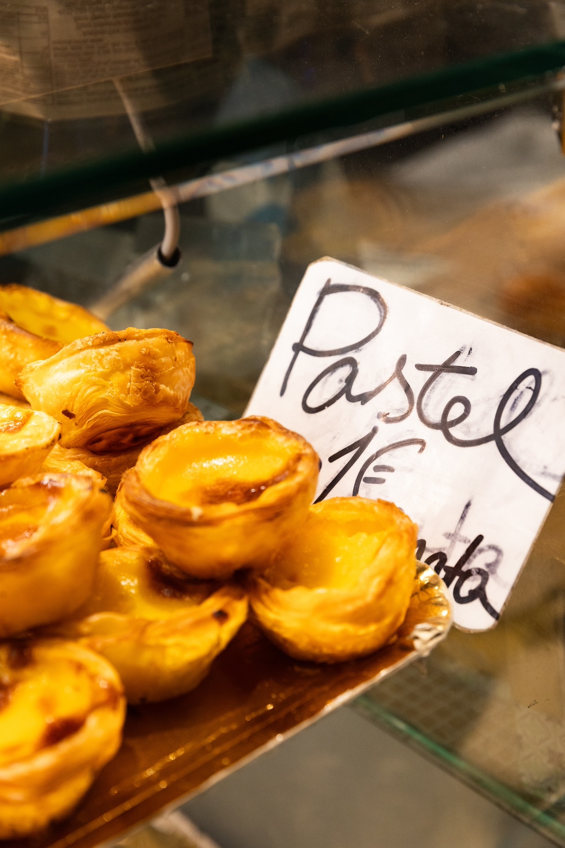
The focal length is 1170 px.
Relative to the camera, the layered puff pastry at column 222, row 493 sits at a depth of 0.456 metres.
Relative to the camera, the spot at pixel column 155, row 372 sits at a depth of 0.539 metres.
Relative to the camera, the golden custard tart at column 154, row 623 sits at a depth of 0.424 metres.
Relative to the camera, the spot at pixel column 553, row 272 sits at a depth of 0.585 metres.
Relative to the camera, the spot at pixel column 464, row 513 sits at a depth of 0.529 metres.
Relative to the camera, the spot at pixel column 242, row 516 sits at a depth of 0.429 metres.
